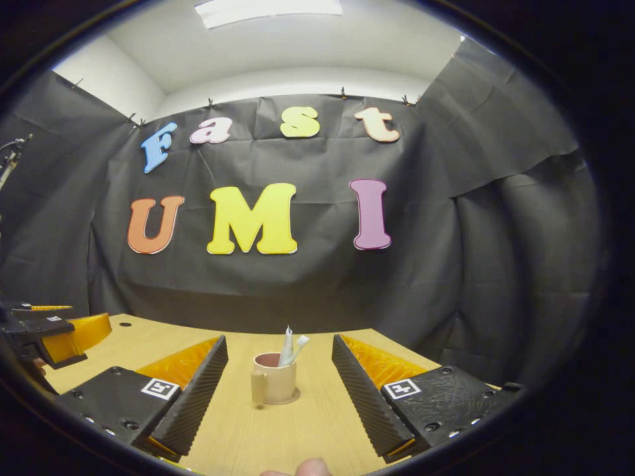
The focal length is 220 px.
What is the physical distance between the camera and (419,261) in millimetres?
789

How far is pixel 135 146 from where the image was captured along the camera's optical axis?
865 millimetres

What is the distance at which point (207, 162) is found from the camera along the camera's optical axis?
840 mm

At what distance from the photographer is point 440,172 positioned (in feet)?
2.859

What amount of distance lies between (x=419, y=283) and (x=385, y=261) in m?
0.181

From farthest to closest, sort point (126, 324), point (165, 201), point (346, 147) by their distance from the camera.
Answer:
1. point (346, 147)
2. point (165, 201)
3. point (126, 324)

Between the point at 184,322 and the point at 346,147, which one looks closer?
the point at 184,322

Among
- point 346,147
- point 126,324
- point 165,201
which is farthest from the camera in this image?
point 346,147

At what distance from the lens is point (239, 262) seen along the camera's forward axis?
725 millimetres

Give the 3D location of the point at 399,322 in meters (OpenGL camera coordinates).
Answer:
(0.338, -0.366, -0.729)

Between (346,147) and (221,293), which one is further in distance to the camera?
(346,147)

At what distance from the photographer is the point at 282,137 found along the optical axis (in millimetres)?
920

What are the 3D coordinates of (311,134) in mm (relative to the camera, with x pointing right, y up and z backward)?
(-8, 583, -940)

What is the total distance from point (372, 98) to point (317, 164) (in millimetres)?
761

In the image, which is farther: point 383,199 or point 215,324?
point 383,199

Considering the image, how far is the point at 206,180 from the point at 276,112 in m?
0.597

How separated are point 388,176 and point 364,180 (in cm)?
12.6

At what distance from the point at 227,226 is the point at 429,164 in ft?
3.270

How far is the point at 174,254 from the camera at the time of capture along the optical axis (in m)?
0.713

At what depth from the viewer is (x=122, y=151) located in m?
0.838

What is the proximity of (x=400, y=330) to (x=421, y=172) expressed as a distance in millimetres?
796

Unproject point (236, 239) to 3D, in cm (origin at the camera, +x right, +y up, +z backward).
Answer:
(-30.0, -0.6, -74.7)

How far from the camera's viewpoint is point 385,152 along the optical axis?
911mm
